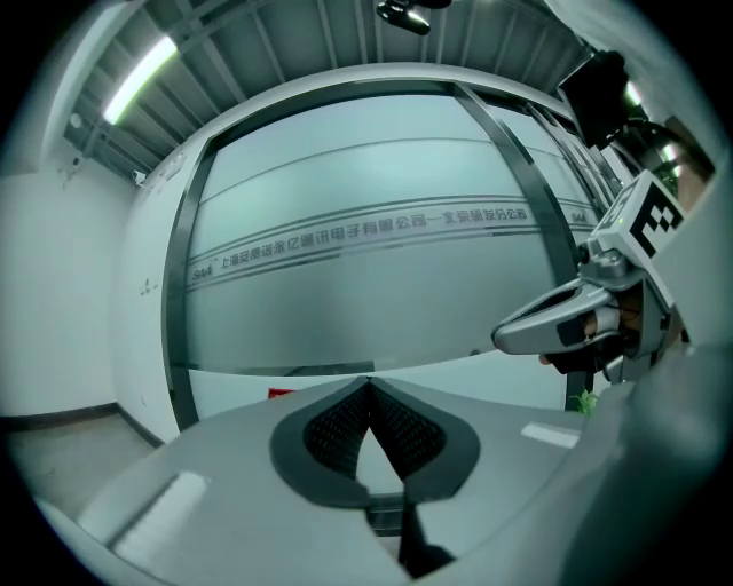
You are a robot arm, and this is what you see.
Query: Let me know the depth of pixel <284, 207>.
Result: 0.74 m, roughly.
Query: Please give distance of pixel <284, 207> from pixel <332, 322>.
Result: Around 0.59 m, point to point.
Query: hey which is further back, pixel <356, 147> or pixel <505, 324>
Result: It would be pixel <356, 147>.
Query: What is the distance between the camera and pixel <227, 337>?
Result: 0.68 m from the camera.
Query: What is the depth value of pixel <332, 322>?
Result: I'd say 0.64 m.
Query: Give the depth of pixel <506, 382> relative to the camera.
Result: It's about 0.53 m away.
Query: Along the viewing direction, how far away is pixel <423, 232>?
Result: Its depth is about 0.65 m.
